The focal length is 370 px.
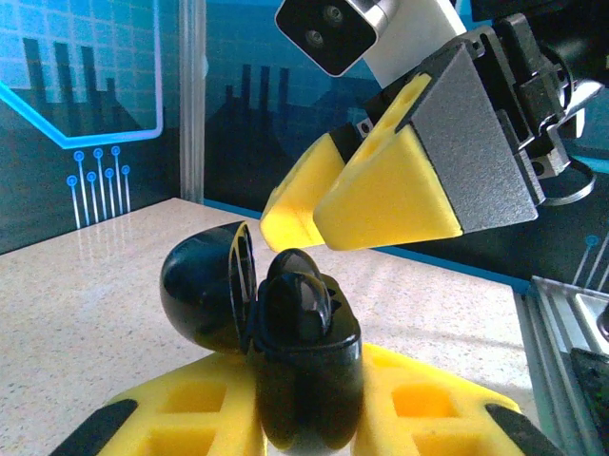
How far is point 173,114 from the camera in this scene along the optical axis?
0.790 m

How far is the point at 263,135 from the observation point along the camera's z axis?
781mm

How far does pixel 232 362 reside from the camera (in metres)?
0.072

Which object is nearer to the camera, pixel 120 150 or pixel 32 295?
pixel 32 295

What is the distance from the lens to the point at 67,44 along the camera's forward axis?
556 millimetres

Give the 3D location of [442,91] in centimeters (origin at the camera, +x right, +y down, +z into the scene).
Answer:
(3.9, -3.8, 10.3)

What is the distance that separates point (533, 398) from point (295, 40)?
16.11 inches

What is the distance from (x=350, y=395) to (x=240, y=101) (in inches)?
30.94

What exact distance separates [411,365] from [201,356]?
355mm

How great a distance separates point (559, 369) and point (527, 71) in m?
0.446

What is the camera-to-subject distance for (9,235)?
1.780 ft

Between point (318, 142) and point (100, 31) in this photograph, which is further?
point (100, 31)

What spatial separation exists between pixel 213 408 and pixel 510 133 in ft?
0.394

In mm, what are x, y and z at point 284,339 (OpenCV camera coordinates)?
(-3, 19, 63)

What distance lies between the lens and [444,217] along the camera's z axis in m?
0.102

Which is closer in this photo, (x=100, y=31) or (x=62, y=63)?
(x=62, y=63)

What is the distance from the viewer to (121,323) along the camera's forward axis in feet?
1.381

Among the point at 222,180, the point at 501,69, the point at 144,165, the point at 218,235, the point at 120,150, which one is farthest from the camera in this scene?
the point at 222,180

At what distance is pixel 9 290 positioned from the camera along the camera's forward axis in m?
0.458

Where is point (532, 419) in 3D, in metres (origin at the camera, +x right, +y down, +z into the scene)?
(0.217, 0.183, 0.349)

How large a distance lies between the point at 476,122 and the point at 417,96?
1.9 cm

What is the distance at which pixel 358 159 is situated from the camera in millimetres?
116

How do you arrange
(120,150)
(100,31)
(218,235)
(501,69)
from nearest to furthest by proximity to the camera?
(218,235), (501,69), (100,31), (120,150)
